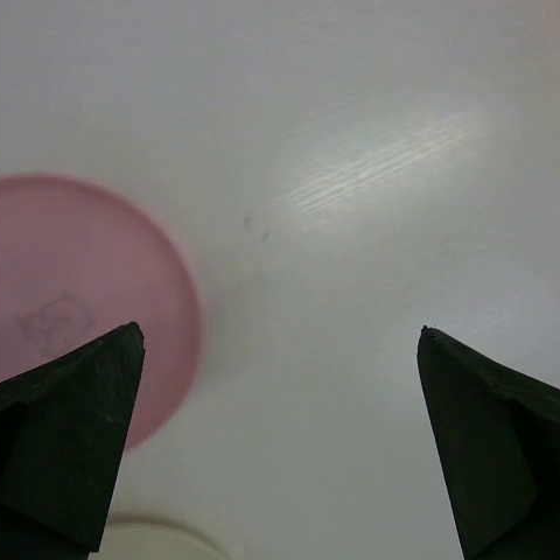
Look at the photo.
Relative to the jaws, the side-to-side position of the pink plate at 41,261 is 17 cm left.
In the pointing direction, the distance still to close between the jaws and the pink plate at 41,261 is 13 cm.
